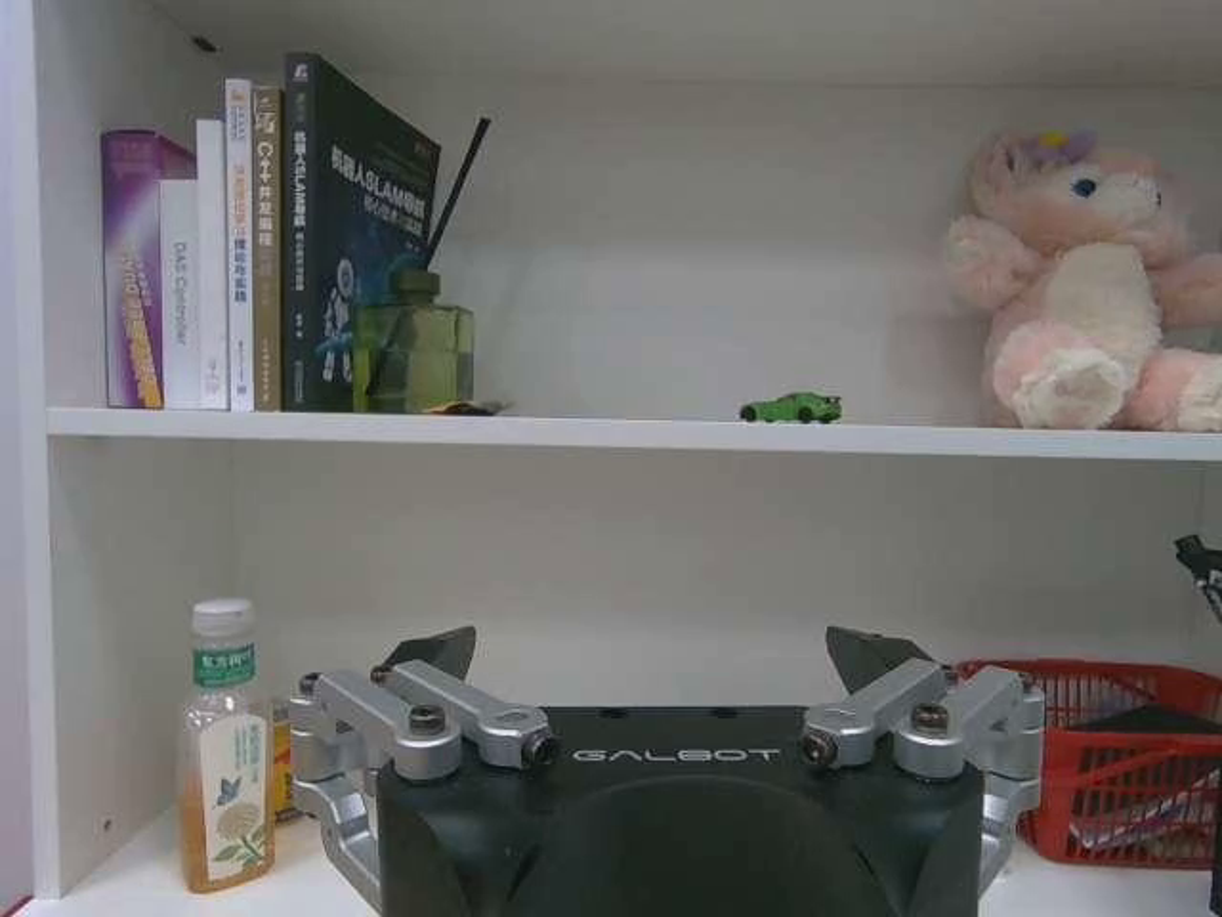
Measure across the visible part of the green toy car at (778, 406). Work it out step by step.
Physical size ~ 7.9 cm
Opposite edges: (741, 406), (841, 406)
Apparent size = 841 - 741 = 100 px
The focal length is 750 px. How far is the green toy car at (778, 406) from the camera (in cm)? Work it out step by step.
Distance = focal length * physical size / apparent size = 750 * 7.9 / 100 = 59.2 cm
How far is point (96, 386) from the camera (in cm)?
55.2
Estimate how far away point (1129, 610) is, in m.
0.750
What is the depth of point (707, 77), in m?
0.705
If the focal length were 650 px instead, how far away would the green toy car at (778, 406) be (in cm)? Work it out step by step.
Distance = focal length * physical size / apparent size = 650 * 7.9 / 100 = 51.4 cm
